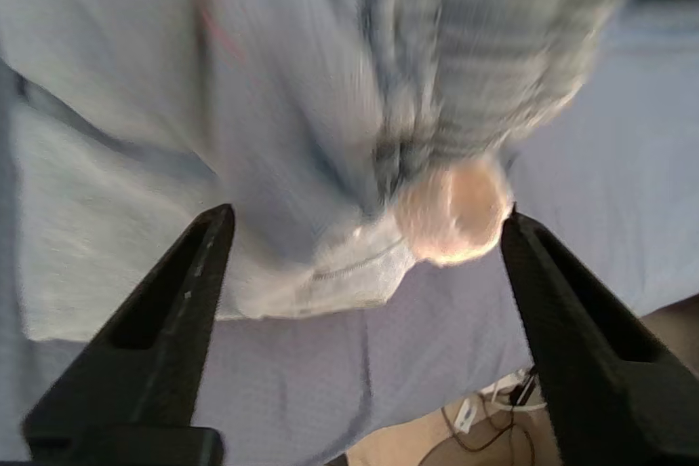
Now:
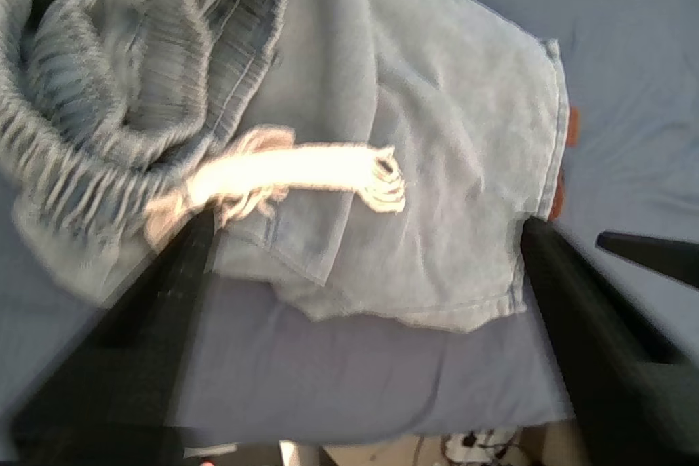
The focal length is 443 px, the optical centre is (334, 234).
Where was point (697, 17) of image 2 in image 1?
out of view
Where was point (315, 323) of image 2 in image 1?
hidden
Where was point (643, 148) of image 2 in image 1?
out of view
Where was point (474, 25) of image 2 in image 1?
out of view
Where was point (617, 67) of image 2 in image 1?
out of view
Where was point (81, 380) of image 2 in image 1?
on the gripper
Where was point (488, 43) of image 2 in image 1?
out of view
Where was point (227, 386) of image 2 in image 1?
out of view
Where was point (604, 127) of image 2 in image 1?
out of view
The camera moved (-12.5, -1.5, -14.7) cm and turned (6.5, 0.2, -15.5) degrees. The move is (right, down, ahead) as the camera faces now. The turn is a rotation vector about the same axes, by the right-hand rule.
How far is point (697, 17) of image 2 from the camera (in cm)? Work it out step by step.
Match in image 1: out of view, so can't triangulate
Depth by eye ≈ 71.4 cm
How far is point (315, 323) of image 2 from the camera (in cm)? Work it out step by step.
Match in image 1: hidden, so can't triangulate
Depth by eye ≈ 35.7 cm
